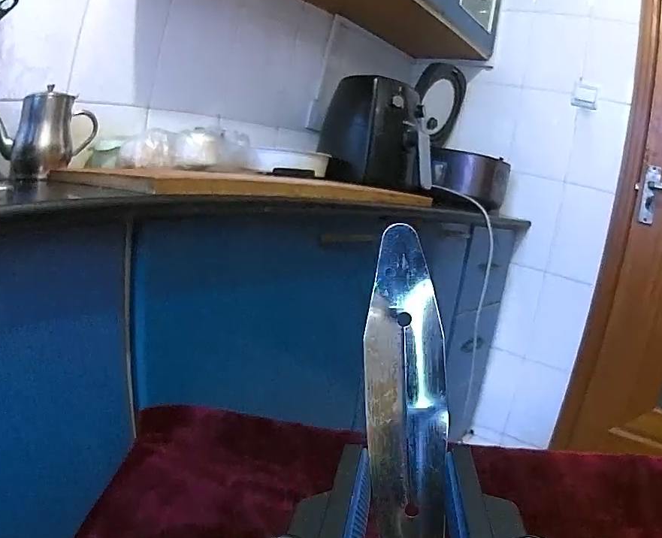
### How distant is the spot at pixel (484,350) from the spot at pixel (632,234)? [centimeters]
60.9 cm

### The spot at pixel (356,291) further away than the spot at pixel (484,350)? Write 1 for yes and 0 for no.
0

### When you look at this photo, can you tell me which of the two, the spot at pixel (616,514) or the spot at pixel (504,160), is positioned farther away from the camera that took it?
The spot at pixel (504,160)

### Which sits further from the lens, the spot at pixel (632,234) or the spot at pixel (433,102)?
The spot at pixel (433,102)

